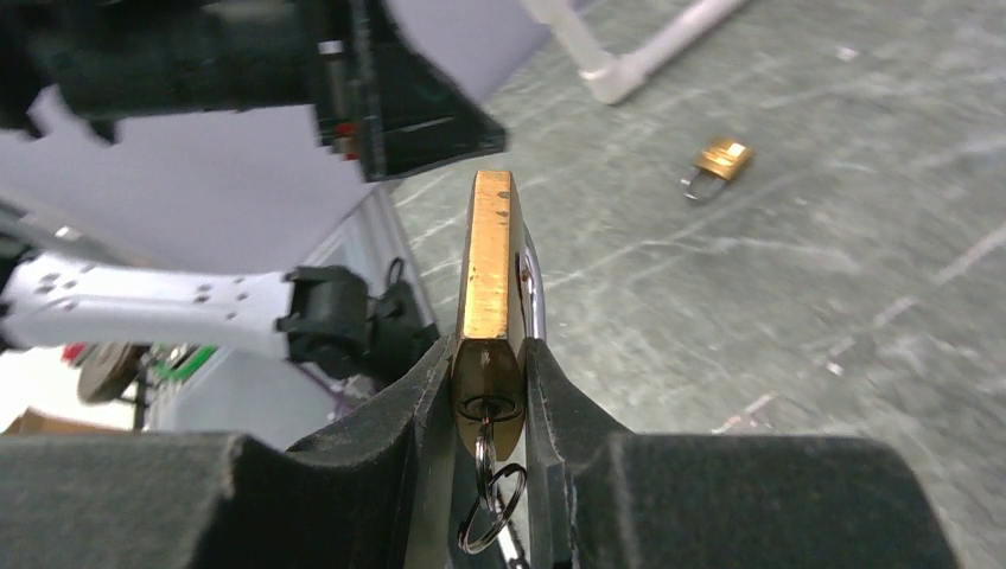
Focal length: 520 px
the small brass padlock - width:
1.3 inches.
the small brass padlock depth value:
16.5 inches.
